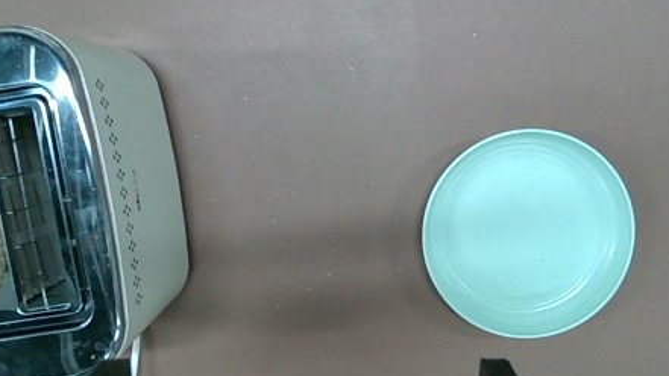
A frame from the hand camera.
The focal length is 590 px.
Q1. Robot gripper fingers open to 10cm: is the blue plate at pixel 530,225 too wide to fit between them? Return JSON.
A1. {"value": true}

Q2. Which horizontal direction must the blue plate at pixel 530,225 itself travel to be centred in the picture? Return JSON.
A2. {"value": "left"}

